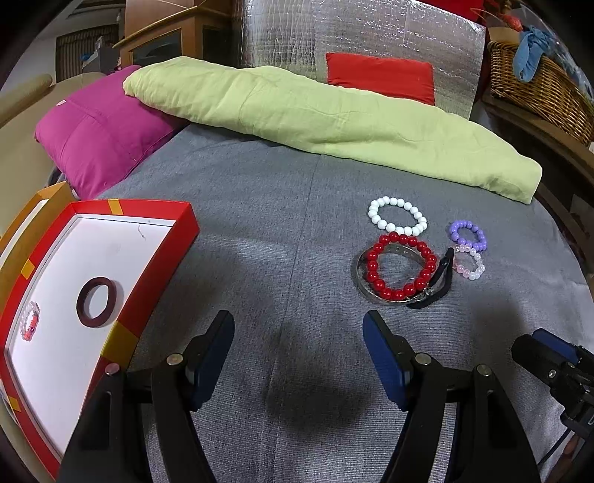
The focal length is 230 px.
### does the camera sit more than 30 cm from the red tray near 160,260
no

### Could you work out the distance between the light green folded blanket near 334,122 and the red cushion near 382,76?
roughly 56.7 cm

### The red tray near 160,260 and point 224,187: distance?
roughly 14.5 cm

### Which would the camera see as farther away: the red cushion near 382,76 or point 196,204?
the red cushion near 382,76

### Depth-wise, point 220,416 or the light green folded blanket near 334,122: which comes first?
point 220,416

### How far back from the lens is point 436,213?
roughly 23.8 cm

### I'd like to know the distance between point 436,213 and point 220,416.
roughly 29.1 cm

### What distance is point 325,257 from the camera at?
roughly 18.8 cm

